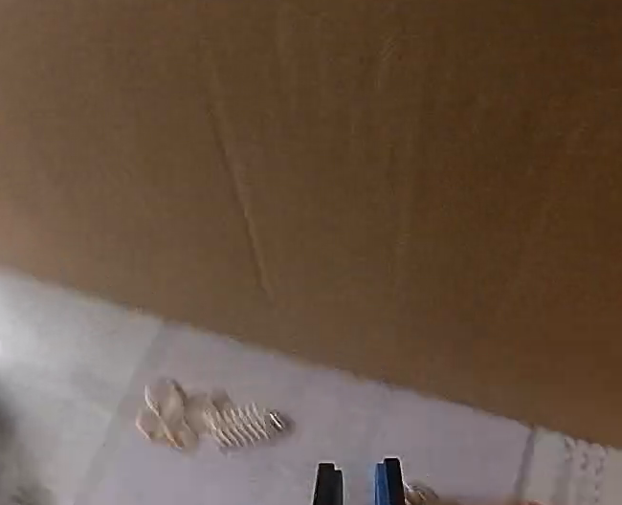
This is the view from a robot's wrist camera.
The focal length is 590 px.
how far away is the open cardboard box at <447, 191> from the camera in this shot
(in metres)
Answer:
Its depth is about 0.078 m.
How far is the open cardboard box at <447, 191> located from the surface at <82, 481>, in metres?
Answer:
Straight line: 0.116 m.
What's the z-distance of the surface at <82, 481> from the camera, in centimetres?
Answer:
I'd say 13.4 cm.
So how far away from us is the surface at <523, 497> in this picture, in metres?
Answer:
Approximately 0.122 m.
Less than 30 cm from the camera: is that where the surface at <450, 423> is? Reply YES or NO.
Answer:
YES.
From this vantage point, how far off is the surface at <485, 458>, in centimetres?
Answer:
Approximately 12.9 cm.
